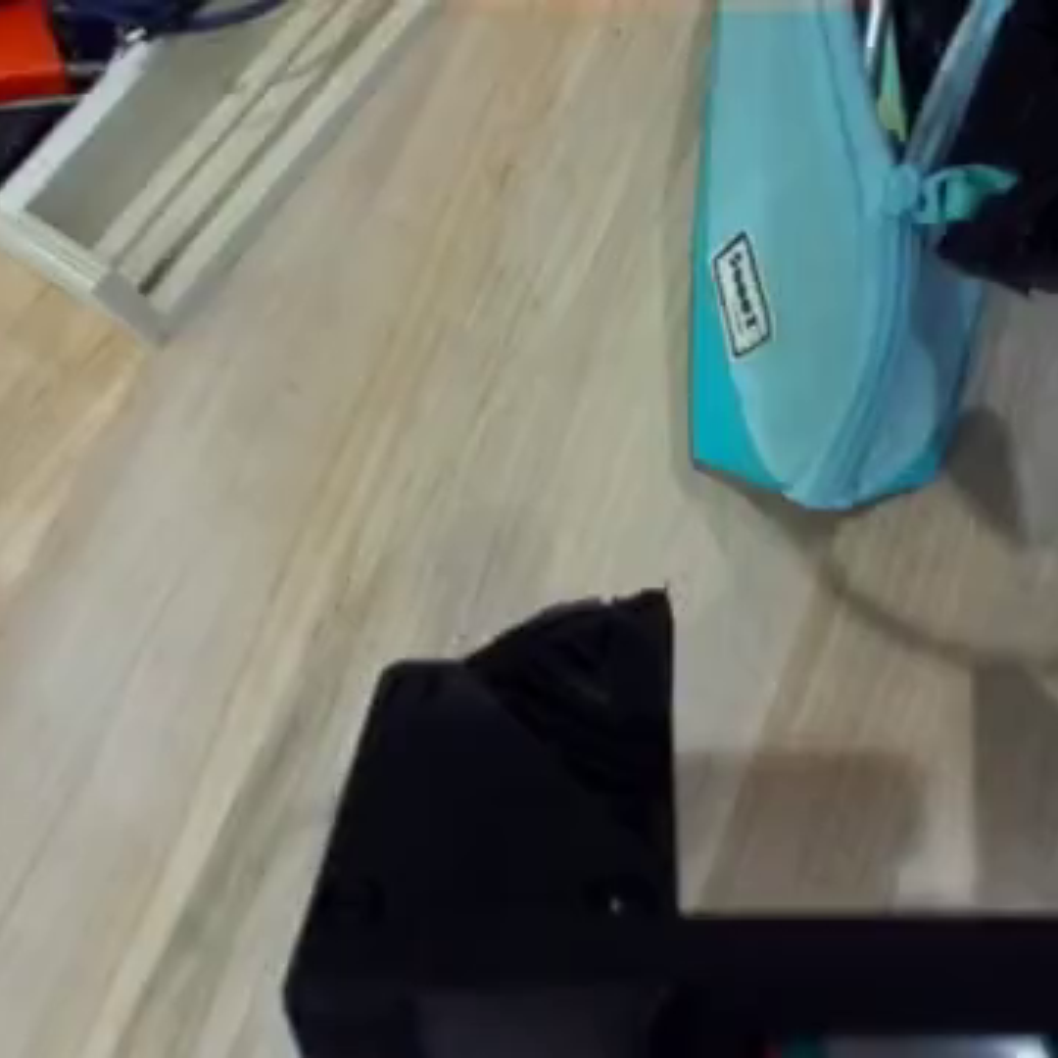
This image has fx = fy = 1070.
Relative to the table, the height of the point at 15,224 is 4.2 cm.
